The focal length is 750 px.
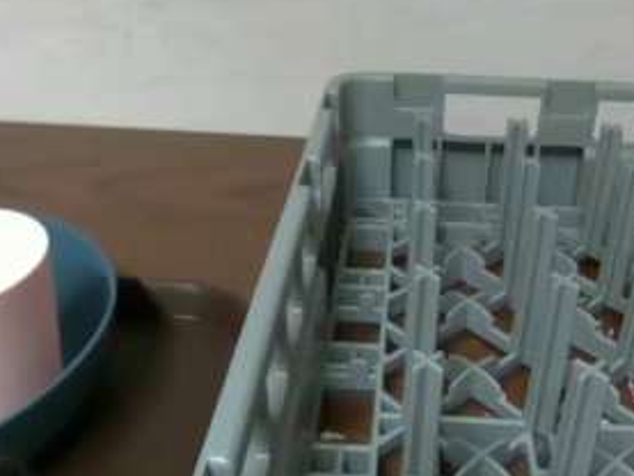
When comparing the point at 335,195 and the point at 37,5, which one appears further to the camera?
the point at 37,5

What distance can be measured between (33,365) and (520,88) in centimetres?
30.3

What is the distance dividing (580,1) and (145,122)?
35.8 centimetres

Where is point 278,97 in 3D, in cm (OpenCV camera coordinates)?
(-2.9, -11.3, 60.3)

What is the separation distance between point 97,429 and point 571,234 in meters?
0.29

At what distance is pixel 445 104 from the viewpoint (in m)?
0.44

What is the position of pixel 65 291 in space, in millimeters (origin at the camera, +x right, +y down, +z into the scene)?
(-124, 27, 382)

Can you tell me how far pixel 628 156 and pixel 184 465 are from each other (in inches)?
11.96

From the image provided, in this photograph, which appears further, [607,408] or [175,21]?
[175,21]

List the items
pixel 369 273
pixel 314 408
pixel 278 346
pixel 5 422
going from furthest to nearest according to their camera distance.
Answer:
pixel 369 273 → pixel 314 408 → pixel 5 422 → pixel 278 346

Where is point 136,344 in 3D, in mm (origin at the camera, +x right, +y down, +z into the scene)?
(-91, 55, 390)

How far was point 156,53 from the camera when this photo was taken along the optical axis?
1.977ft

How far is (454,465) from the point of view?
300 millimetres

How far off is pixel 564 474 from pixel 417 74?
25.6 centimetres

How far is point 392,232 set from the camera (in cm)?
45.3

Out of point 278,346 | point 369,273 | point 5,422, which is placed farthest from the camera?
point 369,273

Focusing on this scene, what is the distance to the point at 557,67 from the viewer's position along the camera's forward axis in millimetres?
551

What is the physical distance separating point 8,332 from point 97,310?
3.12 inches

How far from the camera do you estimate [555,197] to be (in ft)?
1.48

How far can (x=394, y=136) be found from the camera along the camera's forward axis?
17.62 inches

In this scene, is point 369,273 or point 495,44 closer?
point 369,273

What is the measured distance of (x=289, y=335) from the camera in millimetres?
268

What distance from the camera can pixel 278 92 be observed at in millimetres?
601
